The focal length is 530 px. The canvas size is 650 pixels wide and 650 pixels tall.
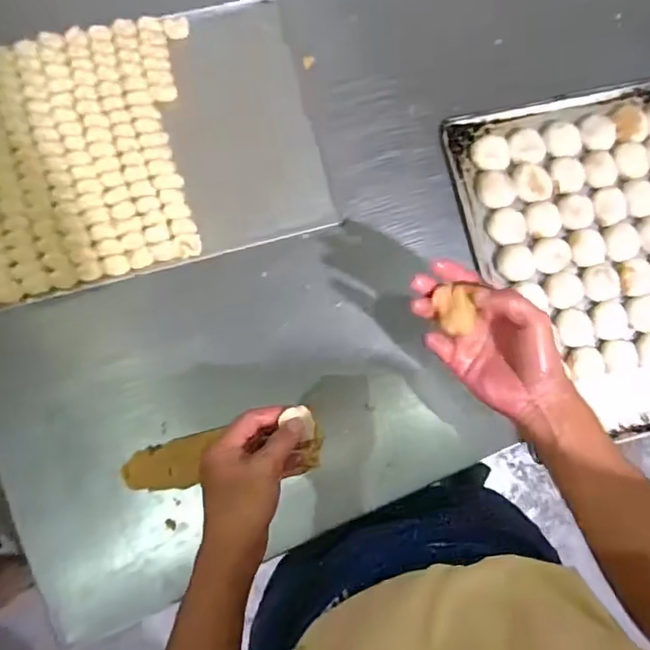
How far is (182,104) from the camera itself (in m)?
0.807

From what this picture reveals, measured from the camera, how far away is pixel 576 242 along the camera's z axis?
0.667 m

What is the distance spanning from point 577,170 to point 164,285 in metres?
0.614

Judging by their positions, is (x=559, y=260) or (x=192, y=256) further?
(x=192, y=256)

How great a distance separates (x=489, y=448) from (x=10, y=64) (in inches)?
31.16

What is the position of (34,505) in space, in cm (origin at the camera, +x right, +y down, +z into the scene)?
(-33.6, 21.7, 69.7)

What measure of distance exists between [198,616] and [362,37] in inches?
29.79

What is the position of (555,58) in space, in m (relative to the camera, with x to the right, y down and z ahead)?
(0.343, -0.392, 0.746)

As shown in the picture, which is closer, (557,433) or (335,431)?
(557,433)

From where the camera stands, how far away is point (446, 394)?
666mm

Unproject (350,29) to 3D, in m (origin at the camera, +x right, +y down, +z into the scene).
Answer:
(0.046, -0.430, 0.794)

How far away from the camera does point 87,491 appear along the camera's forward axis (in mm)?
742

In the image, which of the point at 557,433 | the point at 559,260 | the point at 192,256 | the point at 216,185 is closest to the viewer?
the point at 557,433

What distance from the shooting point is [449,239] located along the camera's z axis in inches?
27.73

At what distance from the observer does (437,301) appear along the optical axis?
1.609ft

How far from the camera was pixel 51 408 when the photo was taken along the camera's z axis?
0.732 meters

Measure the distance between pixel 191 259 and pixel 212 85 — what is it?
0.893ft

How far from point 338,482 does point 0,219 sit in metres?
0.531

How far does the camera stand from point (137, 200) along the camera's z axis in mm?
731

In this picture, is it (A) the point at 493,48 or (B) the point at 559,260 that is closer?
(B) the point at 559,260

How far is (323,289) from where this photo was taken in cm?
71.3

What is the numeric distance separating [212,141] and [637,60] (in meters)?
0.634

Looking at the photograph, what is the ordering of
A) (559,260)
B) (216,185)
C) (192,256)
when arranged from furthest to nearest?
(216,185), (192,256), (559,260)
